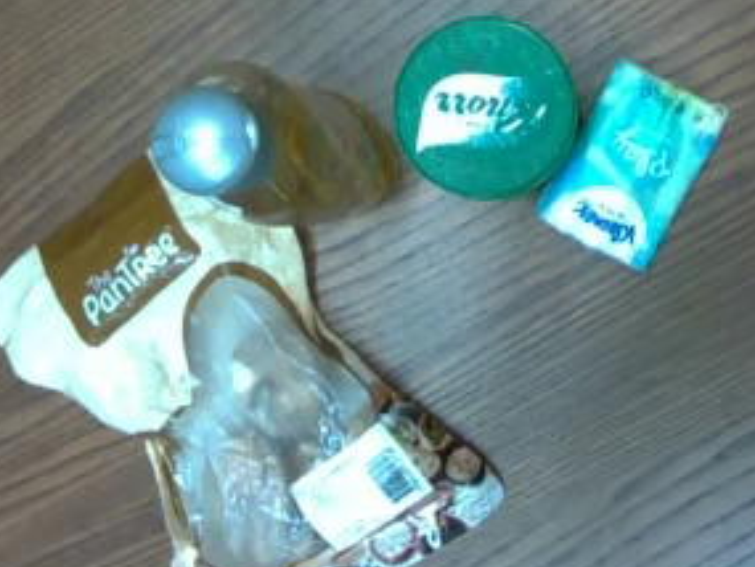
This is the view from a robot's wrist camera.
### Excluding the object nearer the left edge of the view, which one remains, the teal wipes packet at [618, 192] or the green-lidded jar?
the teal wipes packet

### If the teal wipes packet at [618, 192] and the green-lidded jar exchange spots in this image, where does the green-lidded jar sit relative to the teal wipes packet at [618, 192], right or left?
right

